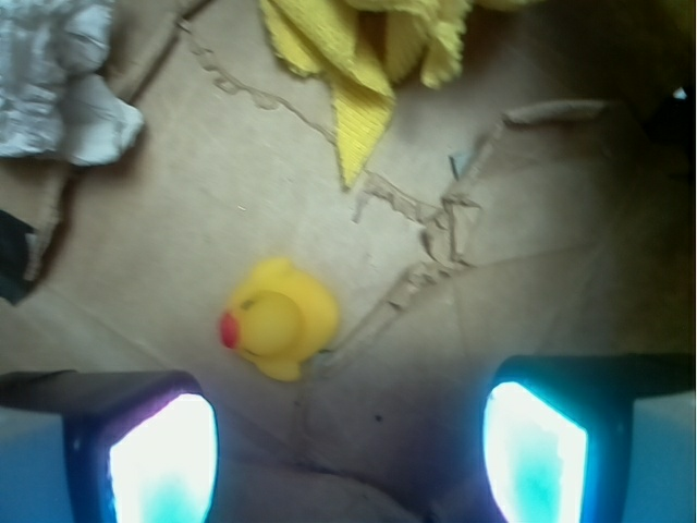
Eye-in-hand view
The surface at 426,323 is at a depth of 118 mm.
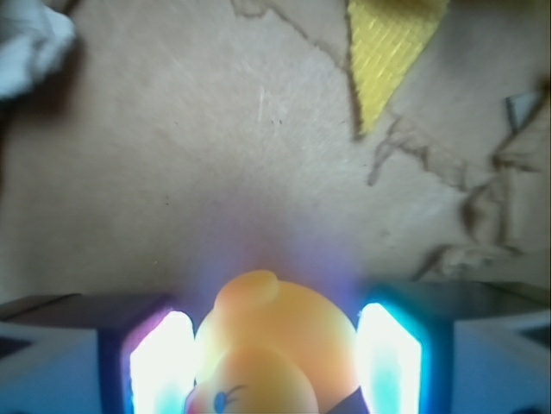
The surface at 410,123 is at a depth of 64 mm.
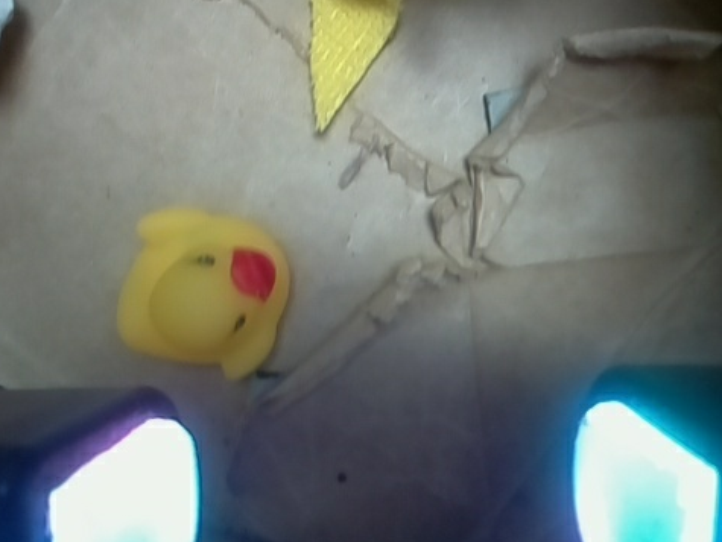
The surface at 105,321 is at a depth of 109 mm.
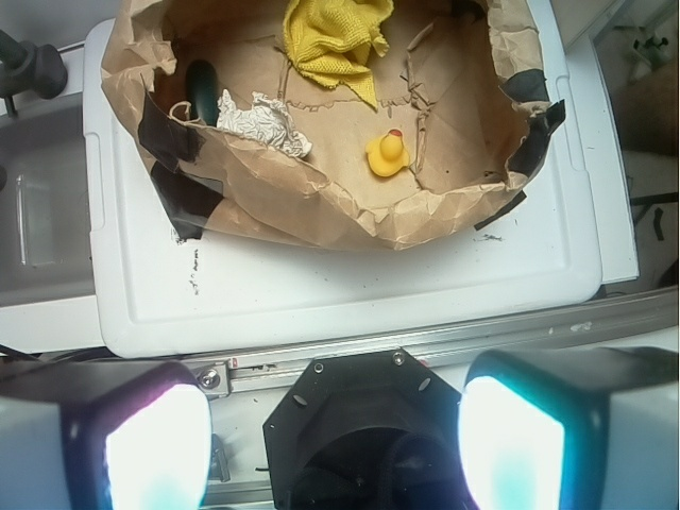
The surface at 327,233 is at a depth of 184 mm.
